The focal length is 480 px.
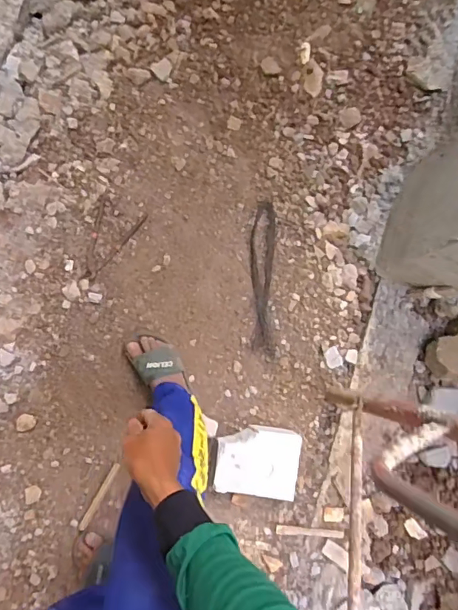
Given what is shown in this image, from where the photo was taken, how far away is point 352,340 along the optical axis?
4.270 feet

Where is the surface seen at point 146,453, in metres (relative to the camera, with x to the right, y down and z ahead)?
(-0.096, 0.174, 0.558)

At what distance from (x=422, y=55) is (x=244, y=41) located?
0.503m

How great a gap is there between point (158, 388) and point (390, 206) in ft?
2.558

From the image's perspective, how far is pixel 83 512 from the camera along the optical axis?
1.180m

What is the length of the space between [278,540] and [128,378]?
1.859ft

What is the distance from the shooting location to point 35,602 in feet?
3.767

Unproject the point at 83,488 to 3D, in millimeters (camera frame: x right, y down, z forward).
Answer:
(-363, 457, 1188)

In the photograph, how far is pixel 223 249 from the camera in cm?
129.0

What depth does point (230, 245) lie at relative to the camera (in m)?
1.296

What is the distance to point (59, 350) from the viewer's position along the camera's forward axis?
1.205 meters

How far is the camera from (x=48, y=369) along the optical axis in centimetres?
120.0

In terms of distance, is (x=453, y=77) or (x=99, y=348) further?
(x=453, y=77)

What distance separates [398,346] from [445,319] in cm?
16.1

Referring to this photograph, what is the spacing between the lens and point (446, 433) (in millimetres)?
709

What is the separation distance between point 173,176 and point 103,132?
213mm

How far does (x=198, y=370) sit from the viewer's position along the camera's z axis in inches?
48.48

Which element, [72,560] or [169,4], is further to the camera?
[169,4]

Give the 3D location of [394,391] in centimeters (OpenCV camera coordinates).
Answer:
(45.9, 24.1, 132.7)

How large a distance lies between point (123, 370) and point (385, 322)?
0.712 metres
